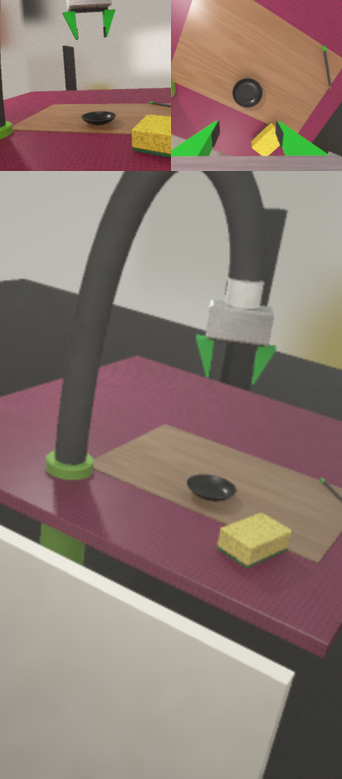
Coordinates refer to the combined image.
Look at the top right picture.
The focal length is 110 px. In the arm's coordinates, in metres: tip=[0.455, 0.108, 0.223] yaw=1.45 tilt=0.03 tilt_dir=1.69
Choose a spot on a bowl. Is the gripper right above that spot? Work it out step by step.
Bowl: pixel (247, 92)
Spot straight below the gripper: (246, 90)
Gap right in the picture ~ 0.005 m
Gap up in the picture ~ -0.008 m
Picture right, in the arm's axes = (cos(yaw), sin(yaw)) = (cos(1.45), sin(1.45)) = (0.121, 0.993)
Picture up, in the arm's axes = (-sin(yaw), cos(yaw)) = (-0.993, 0.121)
Move = gap right * picture right + gap up * picture up = 0.005 * (0.121, 0.993) + (-0.008) * (-0.993, 0.121) = (0.009, 0.004) m
Goal = tip + move = (0.455, 0.108) + (0.009, 0.004) = (0.464, 0.112) m
Distance to move = sqrt(0.009**2 + 0.004**2) = 0.010 m
Lined up (within 0.02 m)? 0.010 < 0.02, so yes
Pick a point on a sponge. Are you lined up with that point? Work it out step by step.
Sponge: pixel (265, 141)
Spot straight below the gripper: (246, 90)
Gap right in the picture ~ 0.067 m
Gap up in the picture ~ -0.164 m
Picture right, in the arm's axes = (cos(yaw), sin(yaw)) = (cos(1.45), sin(1.45)) = (0.121, 0.993)
Picture up, in the arm's axes = (-sin(yaw), cos(yaw)) = (-0.993, 0.121)
Move = gap right * picture right + gap up * picture up = 0.067 * (0.121, 0.993) + (-0.164) * (-0.993, 0.121) = (0.171, 0.047) m
Goal = tip + move = (0.455, 0.108) + (0.171, 0.047) = (0.626, 0.155) m
Distance to move = sqrt(0.171**2 + 0.047**2) = 0.177 m
Lined up (within 0.02 m)? 0.177 >= 0.02, so no
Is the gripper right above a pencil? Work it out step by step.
Pencil: pixel (326, 66)
Spot straight below the gripper: (246, 90)
Gap right in the picture ~ 0.256 m
Gap up in the picture ~ 0.080 m
Picture right, in the arm's axes = (cos(yaw), sin(yaw)) = (cos(1.45), sin(1.45)) = (0.121, 0.993)
Picture up, in the arm's axes = (-sin(yaw), cos(yaw)) = (-0.993, 0.121)
Move = gap right * picture right + gap up * picture up = 0.256 * (0.121, 0.993) + 0.080 * (-0.993, 0.121) = (-0.048, 0.264) m
Goal = tip + move = (0.455, 0.108) + (-0.048, 0.264) = (0.407, 0.372) m
Distance to move = sqrt((-0.048)**2 + 0.264**2) = 0.268 m
Lined up (within 0.02 m)? 0.268 >= 0.02, so no
